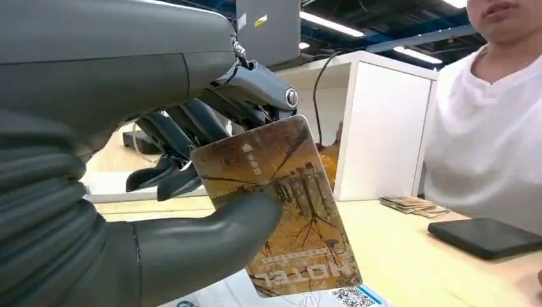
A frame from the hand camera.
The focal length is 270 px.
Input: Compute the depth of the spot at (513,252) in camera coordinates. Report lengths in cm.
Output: Maybe 32.5 centimeters.
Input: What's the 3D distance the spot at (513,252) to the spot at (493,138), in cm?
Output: Approximately 29.2 centimeters.
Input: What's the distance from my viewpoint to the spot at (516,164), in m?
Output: 0.495 meters from the camera.
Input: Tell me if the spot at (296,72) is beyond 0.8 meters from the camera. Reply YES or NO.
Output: NO
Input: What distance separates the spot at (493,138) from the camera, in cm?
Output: Its depth is about 53.1 centimeters.
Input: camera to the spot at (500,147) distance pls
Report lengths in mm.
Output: Roughly 518 millimeters.
